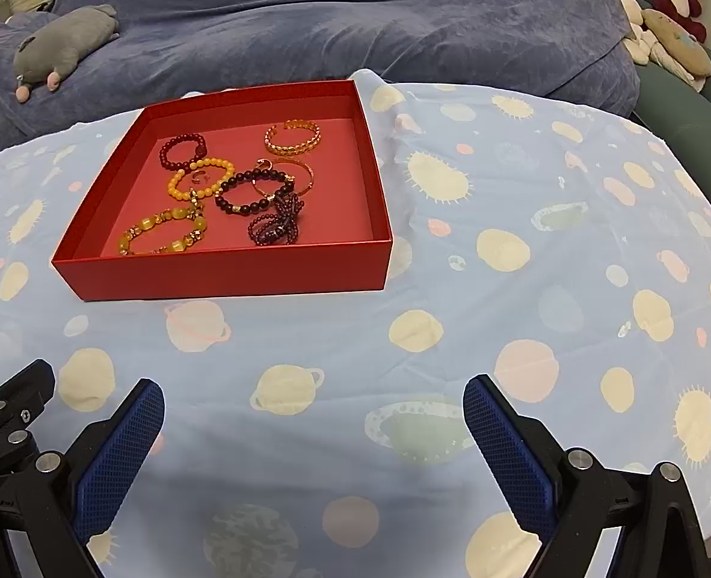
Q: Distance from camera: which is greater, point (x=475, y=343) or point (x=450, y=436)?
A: Point (x=475, y=343)
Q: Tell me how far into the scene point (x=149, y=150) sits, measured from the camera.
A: 36 cm
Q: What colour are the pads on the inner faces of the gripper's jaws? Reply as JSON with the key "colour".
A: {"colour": "blue"}
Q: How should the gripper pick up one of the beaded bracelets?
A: Pinch it gently by a section of beads that isn't touching another bracelet, then lift it straight up.
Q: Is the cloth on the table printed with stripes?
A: No, with planets and suns.
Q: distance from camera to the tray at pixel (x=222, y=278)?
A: 23 cm
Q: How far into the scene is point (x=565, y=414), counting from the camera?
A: 20 cm
